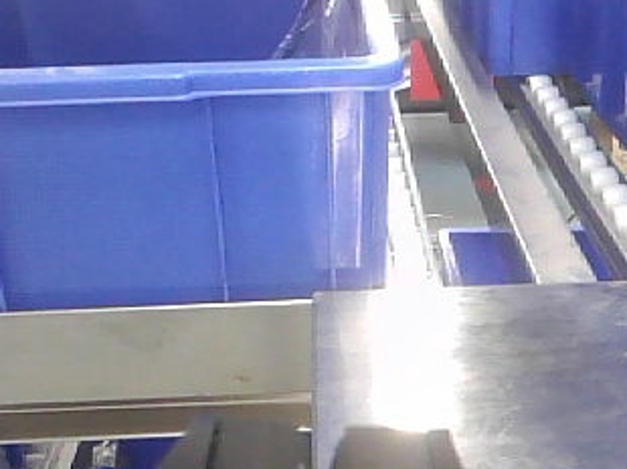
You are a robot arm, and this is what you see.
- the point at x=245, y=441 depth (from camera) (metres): 0.113
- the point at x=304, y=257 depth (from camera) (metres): 0.600
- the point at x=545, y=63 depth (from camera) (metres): 1.053
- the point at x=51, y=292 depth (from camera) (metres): 0.607
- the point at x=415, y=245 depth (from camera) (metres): 0.712
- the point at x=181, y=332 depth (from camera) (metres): 0.600
